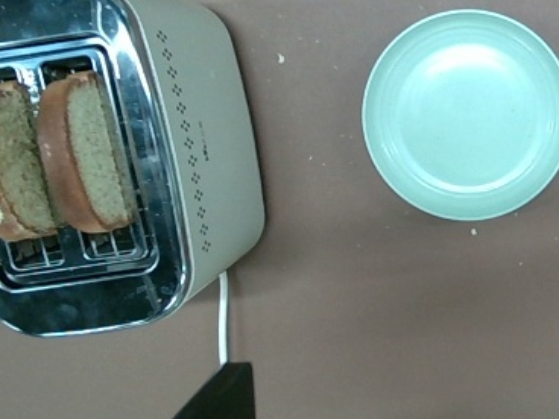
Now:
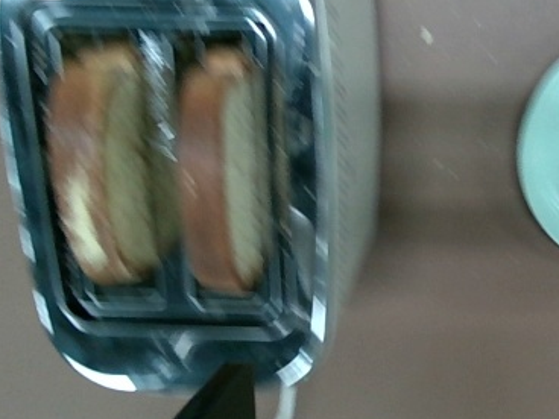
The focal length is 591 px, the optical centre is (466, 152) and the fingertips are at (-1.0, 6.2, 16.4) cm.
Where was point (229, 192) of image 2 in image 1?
[83, 160]
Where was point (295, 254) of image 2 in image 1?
[150, 206]
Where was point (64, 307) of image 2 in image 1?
out of view
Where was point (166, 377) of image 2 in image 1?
[73, 319]
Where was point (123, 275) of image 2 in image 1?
[20, 230]
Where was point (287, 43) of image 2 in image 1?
[119, 57]
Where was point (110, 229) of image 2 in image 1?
[3, 195]
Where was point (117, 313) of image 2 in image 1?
[31, 273]
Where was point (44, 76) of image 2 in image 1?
out of view
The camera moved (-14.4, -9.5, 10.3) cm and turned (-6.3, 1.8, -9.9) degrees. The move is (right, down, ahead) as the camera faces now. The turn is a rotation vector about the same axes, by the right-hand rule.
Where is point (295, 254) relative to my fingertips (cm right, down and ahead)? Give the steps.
In image 1: (150, 206)
Lens distortion: small
Without the rotation = (150, 206) rotated by (6.3, -1.8, 9.9) degrees = (126, 84)
Shift in y = 84 − 254 = -170 px
Pixels from centre = 84 − 152 = -68 px
Depth = (focal length × move down − pixels from centre × move ahead) / shift = (591 × (-9.5) − (-68) × 10.3) / (-170) = (-5614.5 − (-700.4)) / (-170) = -4914.1 / (-170) = 28.9 cm
Right of the camera = (x − centre x) × depth / focal length = (295 − 466) × 28.9 / 591 = -8.4 cm
Down from the camera = (y − centre y) × depth / focal length = (254 − 152) × 28.9 / 591 = 5.0 cm
Offset = (right, down, depth) − fingertips = (-8.4, 5.0, 28.9) − (-1.0, 6.2, 16.4) = (-7.4, -1.2, 12.5) cm
Between the fingers? no
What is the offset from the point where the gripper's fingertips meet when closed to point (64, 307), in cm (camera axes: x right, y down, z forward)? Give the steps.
In image 1: out of view, so can't triangulate
Depth ≈ 29.4 cm
Right of the camera ≈ -20.3 cm
Down from the camera ≈ 7.8 cm
Offset = (right, down, depth) − fingertips = (-20.3, 7.8, 29.4) − (-1.0, 6.2, 16.4) = (-19.3, 1.6, 13.0) cm
Between the fingers? no
